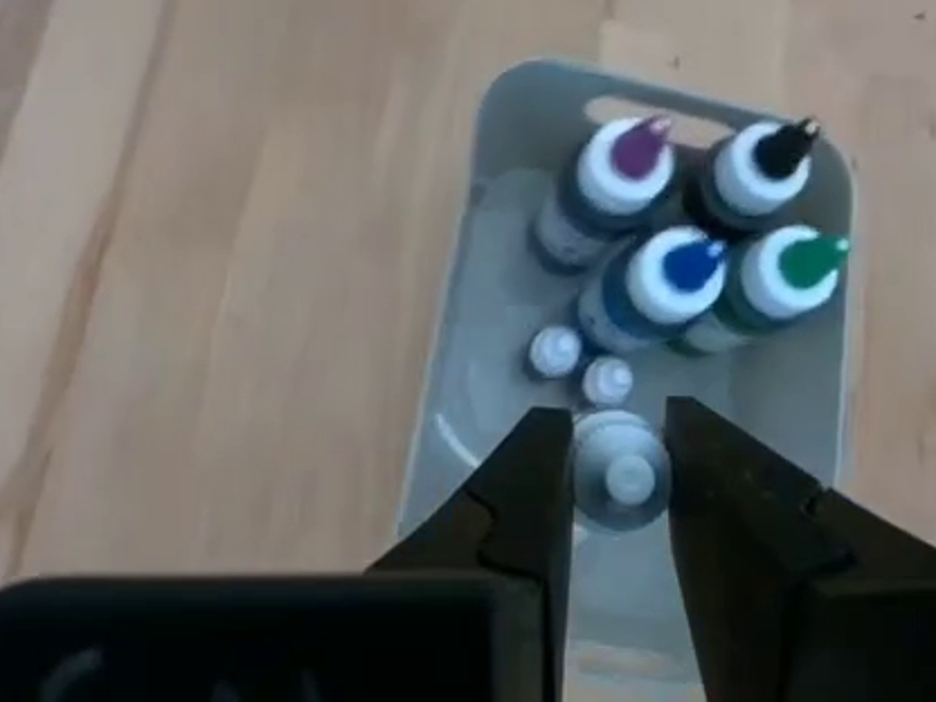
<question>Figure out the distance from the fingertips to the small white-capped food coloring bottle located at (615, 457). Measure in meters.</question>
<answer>0.017 m</answer>
